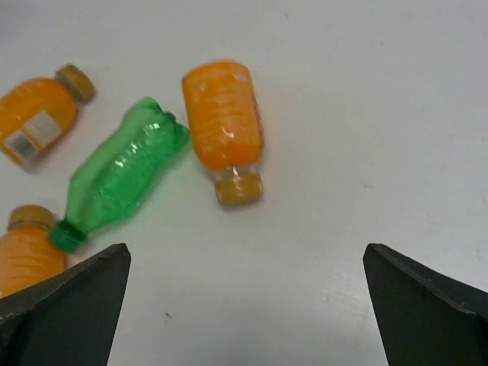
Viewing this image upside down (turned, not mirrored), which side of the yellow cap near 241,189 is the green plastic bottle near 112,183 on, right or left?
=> right
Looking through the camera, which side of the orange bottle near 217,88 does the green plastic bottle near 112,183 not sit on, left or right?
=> right
